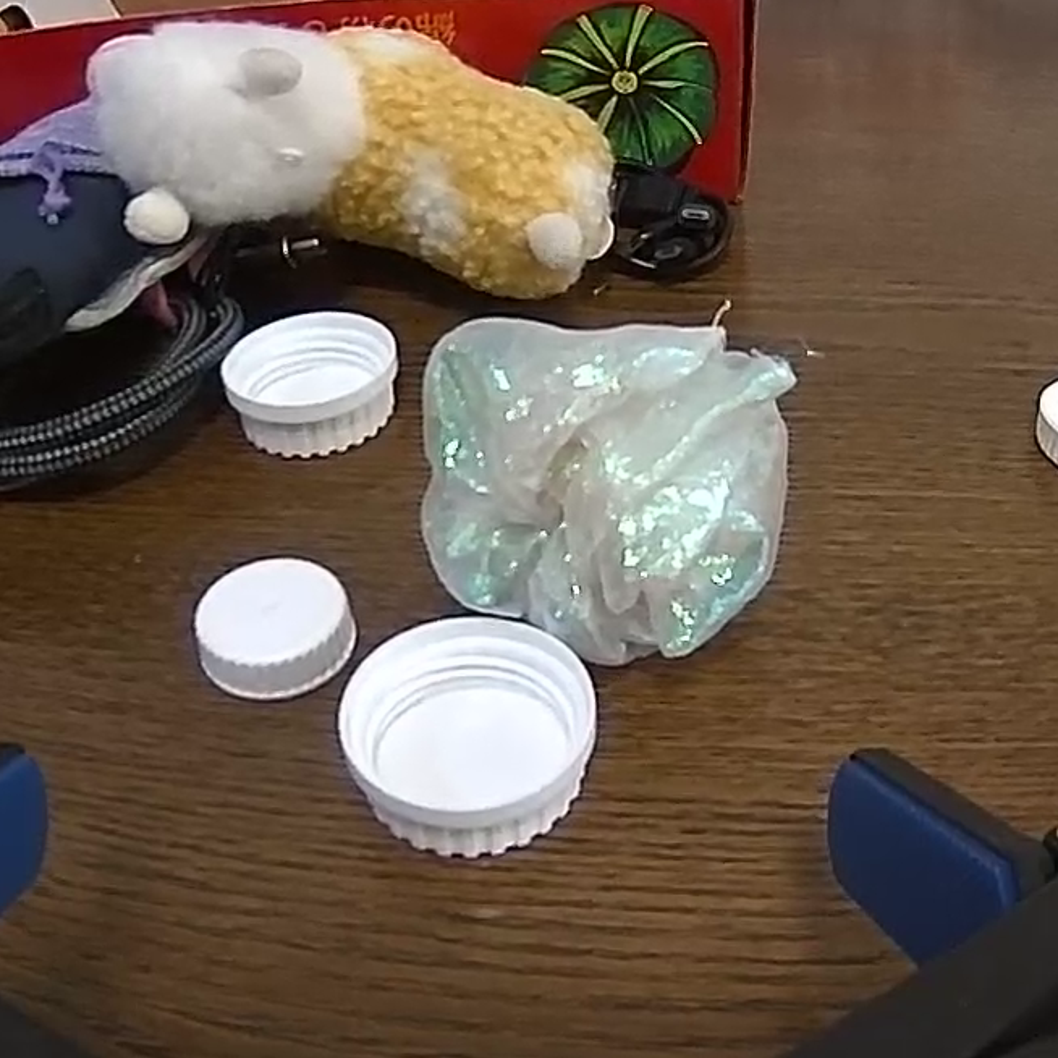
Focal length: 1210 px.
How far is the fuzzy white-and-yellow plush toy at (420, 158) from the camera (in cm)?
29.3
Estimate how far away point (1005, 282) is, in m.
0.314
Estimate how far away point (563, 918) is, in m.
0.173
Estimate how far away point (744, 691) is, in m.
0.206
